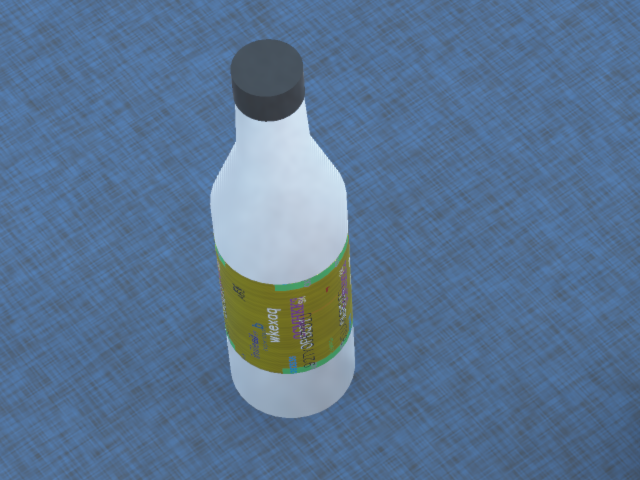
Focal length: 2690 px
[INFO] depth at the surface at <315, 59>: 1.399m.
[INFO] depth of the surface at <266, 212>: 1.151m.
[INFO] point-to-point distance the bottle at <282, 244>–the surface at <305, 123>: 0.061m.
